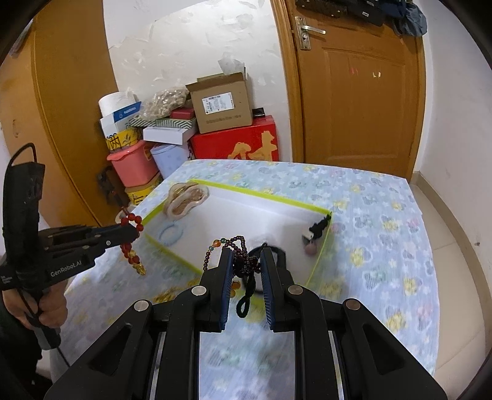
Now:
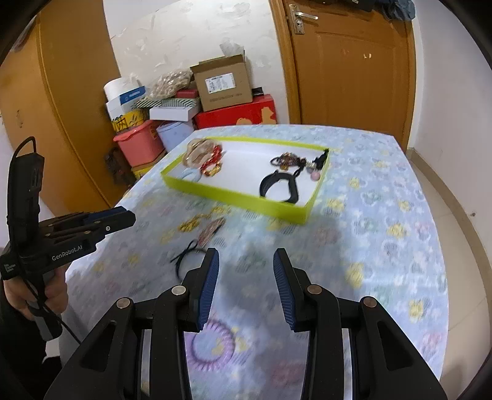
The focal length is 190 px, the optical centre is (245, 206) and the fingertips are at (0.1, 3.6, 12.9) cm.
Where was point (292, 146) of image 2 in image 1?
[287, 204]
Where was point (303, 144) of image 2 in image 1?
[301, 201]
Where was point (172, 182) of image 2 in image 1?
[149, 238]
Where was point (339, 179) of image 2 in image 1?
[340, 251]
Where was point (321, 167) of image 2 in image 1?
[319, 236]
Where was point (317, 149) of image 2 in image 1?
[317, 211]
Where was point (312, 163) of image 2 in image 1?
[309, 232]
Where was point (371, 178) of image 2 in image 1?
[378, 247]
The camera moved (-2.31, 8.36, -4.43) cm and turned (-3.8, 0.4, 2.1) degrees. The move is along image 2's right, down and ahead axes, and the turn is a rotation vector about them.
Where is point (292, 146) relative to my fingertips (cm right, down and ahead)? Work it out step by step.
Same point in image 1: (287, 204)
Lens distortion: too large to triangulate
Estimated depth ≈ 32.2 cm
Right of the camera ≈ 8.5 cm
Down from the camera ≈ -10.8 cm
Offset = (right, down, depth) - fingertips = (8.5, -10.8, 32.2) - (0.1, 3.6, 12.9) = (8.4, -14.4, 19.3) cm
Would the fingertips close on that exact spot? no
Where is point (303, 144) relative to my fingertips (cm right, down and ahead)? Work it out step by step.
Same point in image 1: (301, 201)
Lens distortion: too large to triangulate
Estimated depth ≈ 30.8 cm
Right of the camera ≈ 10.3 cm
Down from the camera ≈ -10.8 cm
Offset = (right, down, depth) - fingertips = (10.3, -10.8, 30.8) - (0.1, 3.6, 12.9) = (10.2, -14.4, 17.9) cm
Would the fingertips close on that exact spot? no
